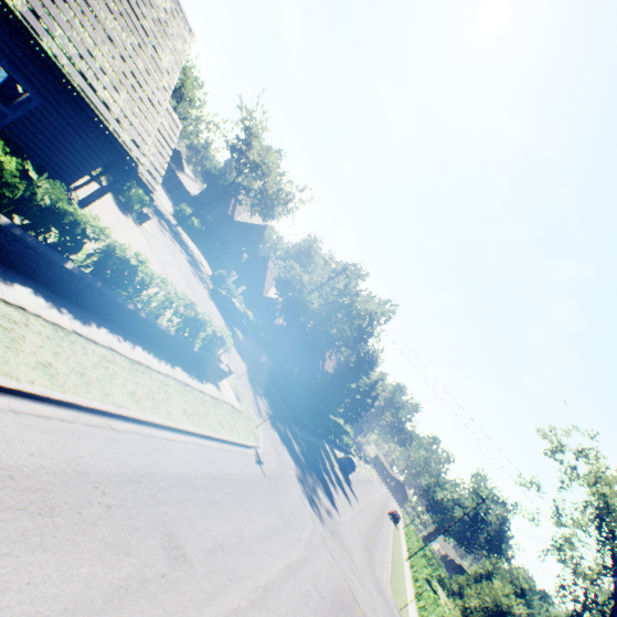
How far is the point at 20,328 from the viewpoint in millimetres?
6656

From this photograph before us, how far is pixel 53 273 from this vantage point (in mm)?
8314

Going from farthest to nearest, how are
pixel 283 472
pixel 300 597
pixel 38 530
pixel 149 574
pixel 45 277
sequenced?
pixel 283 472 → pixel 300 597 → pixel 45 277 → pixel 149 574 → pixel 38 530

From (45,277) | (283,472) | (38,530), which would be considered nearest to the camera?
(38,530)

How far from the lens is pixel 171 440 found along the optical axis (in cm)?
974

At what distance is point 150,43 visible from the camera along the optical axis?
10.6 meters

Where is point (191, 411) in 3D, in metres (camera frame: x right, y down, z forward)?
(-3.98, 3.43, 11.92)

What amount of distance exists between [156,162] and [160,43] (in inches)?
153

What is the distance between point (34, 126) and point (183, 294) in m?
6.90

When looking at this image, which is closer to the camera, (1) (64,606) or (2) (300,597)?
(1) (64,606)

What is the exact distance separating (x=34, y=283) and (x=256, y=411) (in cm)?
1506

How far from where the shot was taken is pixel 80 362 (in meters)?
7.78

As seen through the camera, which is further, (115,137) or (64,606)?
(115,137)

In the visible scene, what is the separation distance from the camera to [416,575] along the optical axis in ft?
124

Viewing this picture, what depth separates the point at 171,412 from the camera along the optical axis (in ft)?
34.4

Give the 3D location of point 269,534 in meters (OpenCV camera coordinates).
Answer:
(-1.32, 7.42, 11.99)

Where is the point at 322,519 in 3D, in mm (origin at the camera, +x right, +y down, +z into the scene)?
(690, 11305, 19700)

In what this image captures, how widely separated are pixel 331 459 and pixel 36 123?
37682mm

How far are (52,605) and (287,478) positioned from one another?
1466 centimetres

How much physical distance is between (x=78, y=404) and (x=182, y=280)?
18.7m

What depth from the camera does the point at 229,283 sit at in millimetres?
39709

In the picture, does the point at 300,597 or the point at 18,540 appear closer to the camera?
the point at 18,540

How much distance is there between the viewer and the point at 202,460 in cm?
1073
